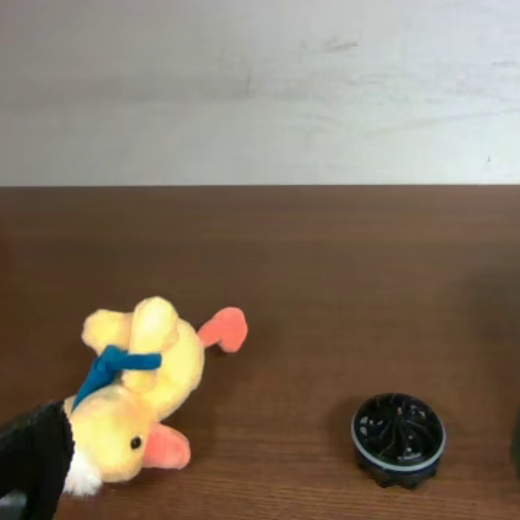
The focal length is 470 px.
Operator: To lose sight of the yellow plush duck as quickly as possible by panning, which way should the camera go, left or right?
Options: right | left
Robot: right
Operator: Hit the black round disc sideways toward the nearest side edge of the frame. Which way is that, right or left?
Options: left | right
Robot: right
Operator: If a cursor that belongs on the yellow plush duck sat on the black round disc instead, which way would it be off, left or right?
Options: left | right
Robot: right
